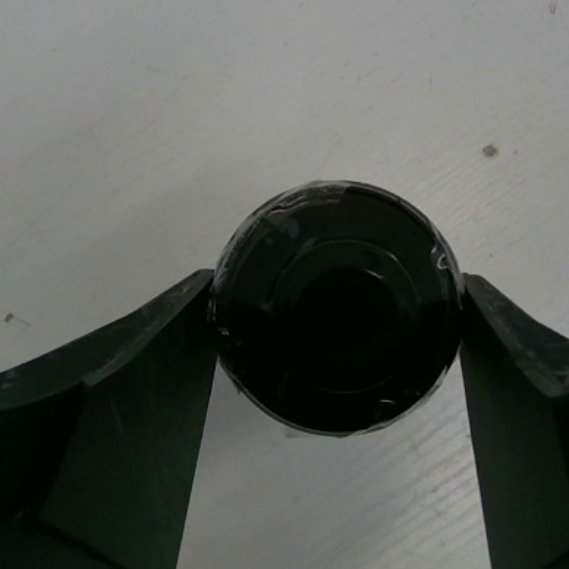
Edge to edge, the black cap spans 55 mm.
The z-distance from the camera to the black cap is 123 mm.
